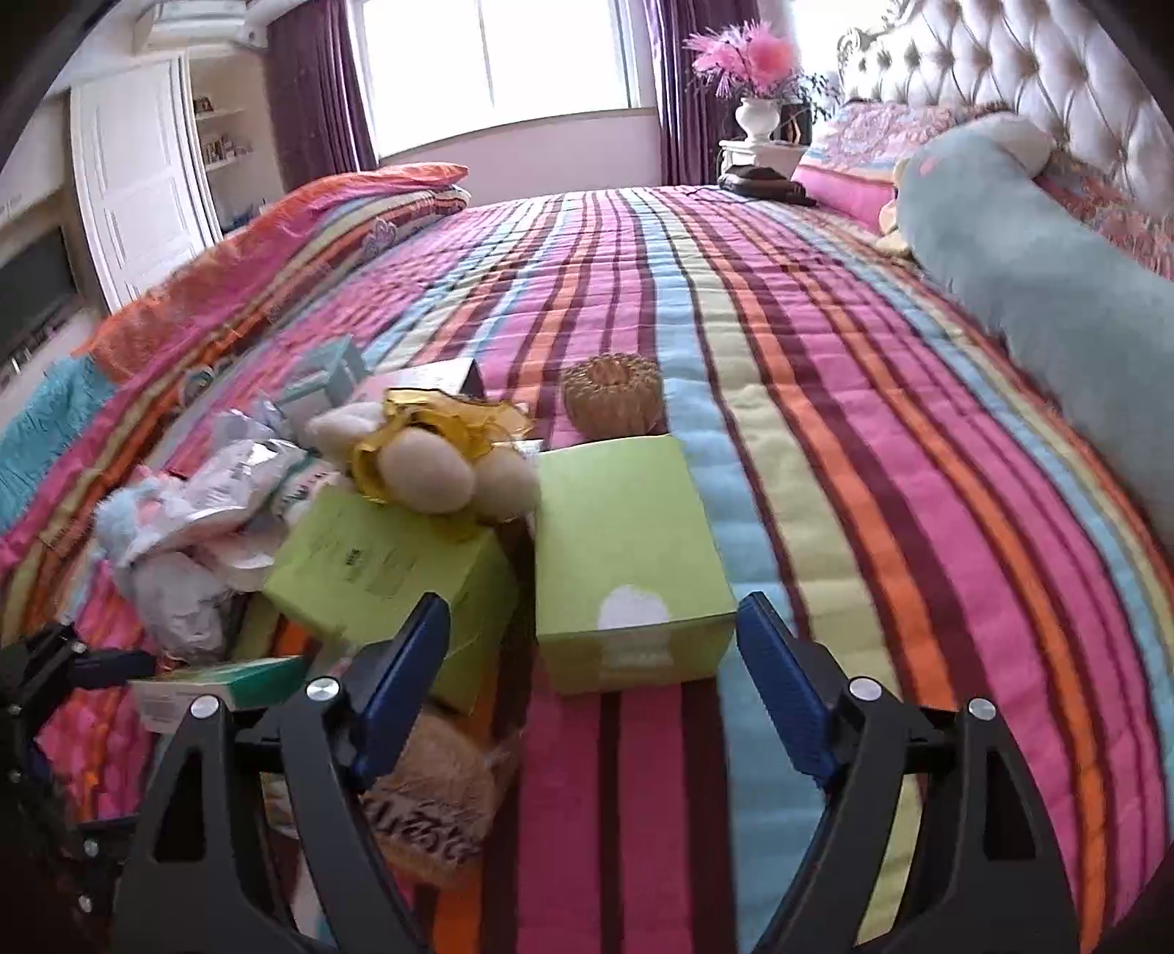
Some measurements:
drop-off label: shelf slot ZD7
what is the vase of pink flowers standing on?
a white bedside table
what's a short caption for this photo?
robot gripper over a cluttered striped bed
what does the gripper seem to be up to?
picking up or sorting items
Can I get the width of the green box at pixel (624, 544)? A rough figure will do. Spell it out.
Six centimetres.
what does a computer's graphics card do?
it renders the images and video that get shown on the screen.
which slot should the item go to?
ZD7
